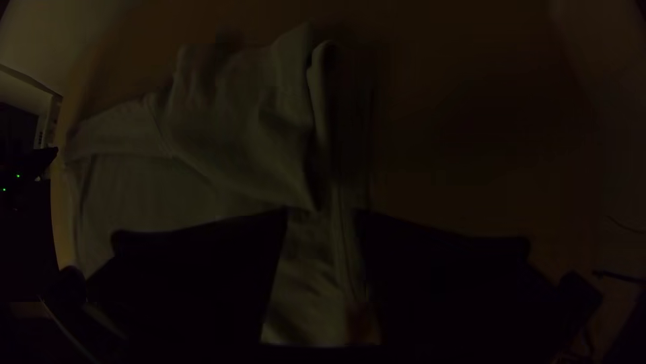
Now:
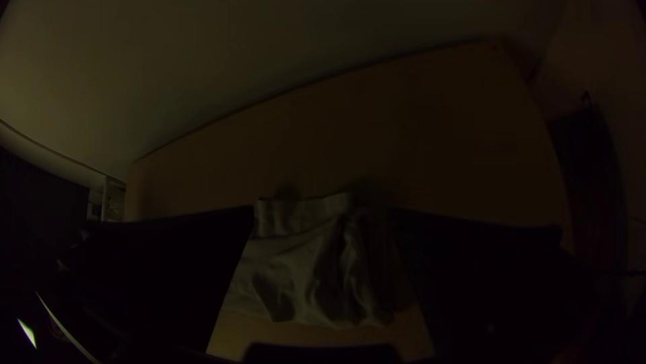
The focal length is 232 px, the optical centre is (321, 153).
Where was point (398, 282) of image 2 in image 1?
[385, 190]
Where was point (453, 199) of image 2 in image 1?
[471, 71]
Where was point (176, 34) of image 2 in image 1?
out of view
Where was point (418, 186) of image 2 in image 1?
[421, 43]
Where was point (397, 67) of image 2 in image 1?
out of view
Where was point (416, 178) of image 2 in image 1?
[417, 34]
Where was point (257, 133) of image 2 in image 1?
out of view
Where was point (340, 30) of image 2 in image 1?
out of view
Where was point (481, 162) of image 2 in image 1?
[502, 42]
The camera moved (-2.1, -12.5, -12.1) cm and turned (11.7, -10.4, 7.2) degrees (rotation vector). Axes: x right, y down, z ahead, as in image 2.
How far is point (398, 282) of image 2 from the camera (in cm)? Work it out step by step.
Match in image 1: (385, 190)
Lens distortion: too large to triangulate
Depth by eye ≈ 27.2 cm
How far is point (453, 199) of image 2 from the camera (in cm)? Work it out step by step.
Match in image 1: (471, 71)
Lens distortion: too large to triangulate
Depth by eye ≈ 28.2 cm
